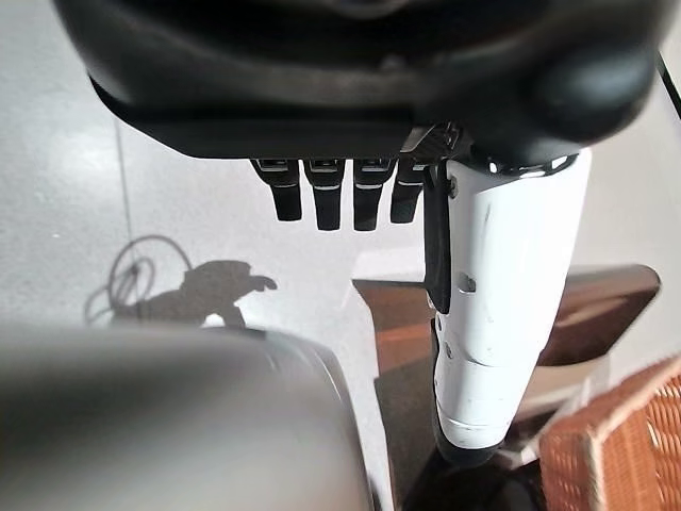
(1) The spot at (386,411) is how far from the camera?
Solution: 612mm.
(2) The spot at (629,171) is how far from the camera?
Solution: 1127mm.
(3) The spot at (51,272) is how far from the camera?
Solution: 480mm.
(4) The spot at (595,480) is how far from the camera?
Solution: 284mm.
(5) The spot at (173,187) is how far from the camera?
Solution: 564mm.
